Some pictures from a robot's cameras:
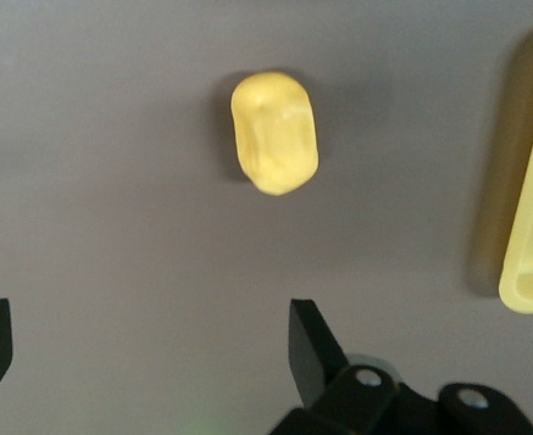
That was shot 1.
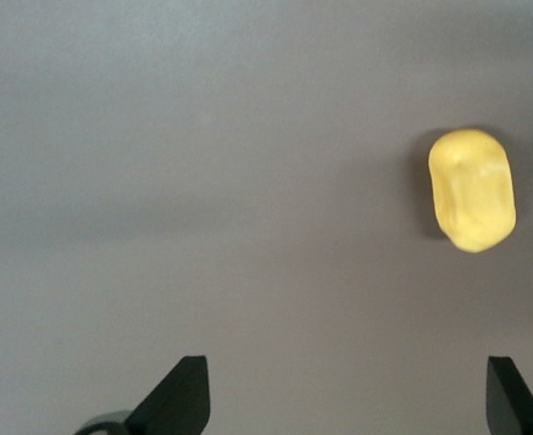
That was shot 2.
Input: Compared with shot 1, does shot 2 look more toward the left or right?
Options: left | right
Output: left
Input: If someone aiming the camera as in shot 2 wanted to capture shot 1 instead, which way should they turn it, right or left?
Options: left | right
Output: right
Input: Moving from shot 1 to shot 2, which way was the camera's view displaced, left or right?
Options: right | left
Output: left
